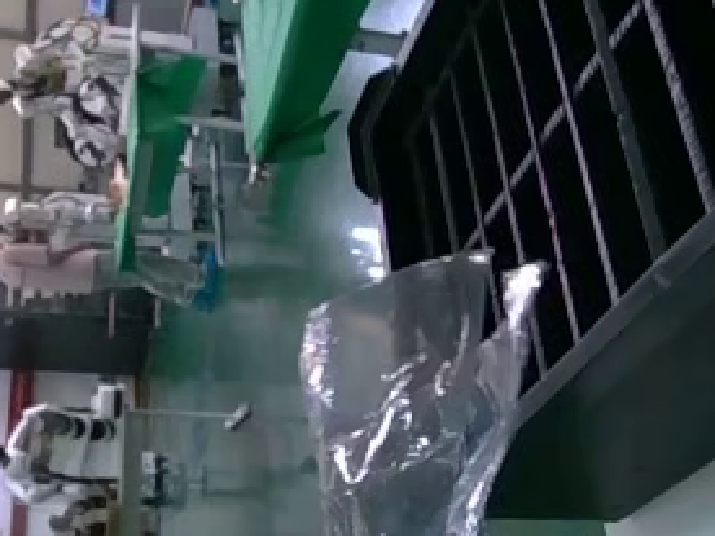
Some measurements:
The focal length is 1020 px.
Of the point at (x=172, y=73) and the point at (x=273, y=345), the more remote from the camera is the point at (x=172, y=73).
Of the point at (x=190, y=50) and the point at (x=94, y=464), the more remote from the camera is the point at (x=190, y=50).
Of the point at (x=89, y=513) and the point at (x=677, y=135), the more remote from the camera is the point at (x=89, y=513).
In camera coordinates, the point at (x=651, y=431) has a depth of 0.55 m.
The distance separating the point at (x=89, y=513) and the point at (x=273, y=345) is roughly 1.22 m.
